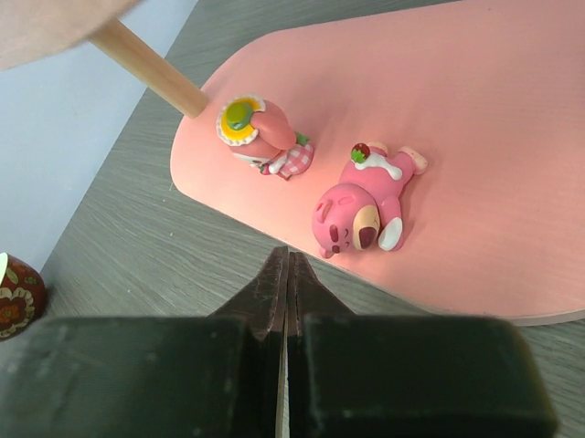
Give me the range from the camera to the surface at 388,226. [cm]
It's 17 centimetres away.
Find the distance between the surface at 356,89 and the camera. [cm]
It's roughly 24 centimetres from the lens.
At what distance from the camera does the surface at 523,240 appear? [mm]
142 millimetres or so.
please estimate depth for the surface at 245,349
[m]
I'd estimate 0.04 metres.
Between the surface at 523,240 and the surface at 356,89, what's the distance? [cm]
Looks like 14 centimetres.
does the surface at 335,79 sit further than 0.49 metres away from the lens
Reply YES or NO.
NO
